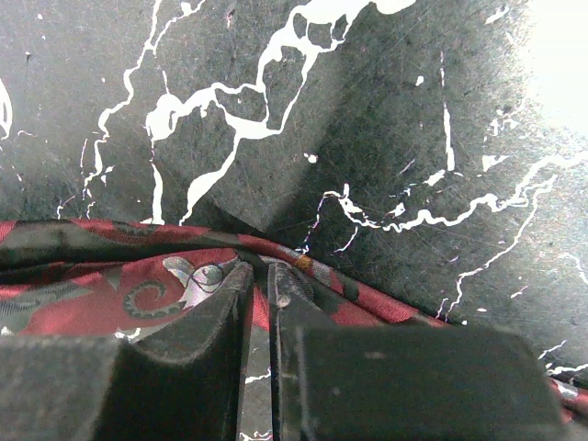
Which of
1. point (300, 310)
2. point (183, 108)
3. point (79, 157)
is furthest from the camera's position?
point (79, 157)

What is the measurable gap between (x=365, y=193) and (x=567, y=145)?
5.4 cm

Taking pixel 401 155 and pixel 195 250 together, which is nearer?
pixel 401 155

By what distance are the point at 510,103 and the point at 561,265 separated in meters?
0.050

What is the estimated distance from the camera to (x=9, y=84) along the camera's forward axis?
0.165 meters

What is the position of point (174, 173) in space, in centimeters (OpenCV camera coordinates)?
(-4.7, -1.8, 15.3)

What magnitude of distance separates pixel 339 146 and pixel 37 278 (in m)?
0.106

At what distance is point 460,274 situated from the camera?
0.128 metres

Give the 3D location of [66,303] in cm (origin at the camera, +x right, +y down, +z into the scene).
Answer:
(-7.2, 2.6, 12.2)

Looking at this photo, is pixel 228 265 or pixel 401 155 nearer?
pixel 401 155

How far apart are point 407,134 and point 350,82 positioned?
2.2 centimetres

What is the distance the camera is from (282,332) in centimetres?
8.1

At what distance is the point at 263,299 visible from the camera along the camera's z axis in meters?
0.155

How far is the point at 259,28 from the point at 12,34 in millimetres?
108

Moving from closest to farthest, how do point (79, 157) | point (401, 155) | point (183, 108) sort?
point (401, 155) < point (183, 108) < point (79, 157)

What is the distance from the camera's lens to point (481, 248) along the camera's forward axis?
0.402 feet

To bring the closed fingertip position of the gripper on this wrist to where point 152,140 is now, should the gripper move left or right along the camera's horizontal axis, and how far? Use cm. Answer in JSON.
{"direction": "left", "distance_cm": 4.1}

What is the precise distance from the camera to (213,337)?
7.8 cm

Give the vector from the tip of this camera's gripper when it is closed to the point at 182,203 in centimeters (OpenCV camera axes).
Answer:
(-3.2, -2.6, 1.0)

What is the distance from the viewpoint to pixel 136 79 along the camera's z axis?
141 millimetres

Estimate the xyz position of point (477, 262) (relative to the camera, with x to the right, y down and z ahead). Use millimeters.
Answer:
(57, 13, 125)

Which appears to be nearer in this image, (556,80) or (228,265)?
(556,80)

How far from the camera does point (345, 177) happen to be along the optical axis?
0.128 metres

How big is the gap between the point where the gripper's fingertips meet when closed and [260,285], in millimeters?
7

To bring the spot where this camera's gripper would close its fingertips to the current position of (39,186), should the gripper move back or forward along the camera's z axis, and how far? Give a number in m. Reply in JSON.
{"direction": "forward", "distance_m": 0.037}

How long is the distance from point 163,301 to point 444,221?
0.098 meters

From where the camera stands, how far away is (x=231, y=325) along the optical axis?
98mm
